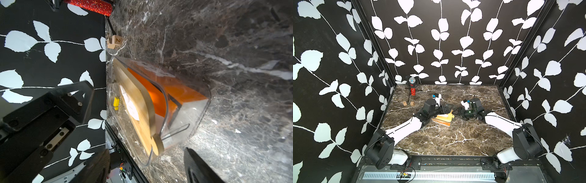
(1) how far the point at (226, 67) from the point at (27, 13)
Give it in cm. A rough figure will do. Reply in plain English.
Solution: Just about 76 cm.
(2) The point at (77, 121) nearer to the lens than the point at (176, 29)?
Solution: Yes.
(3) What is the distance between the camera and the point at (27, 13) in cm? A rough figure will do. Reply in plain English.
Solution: I'd estimate 45 cm.
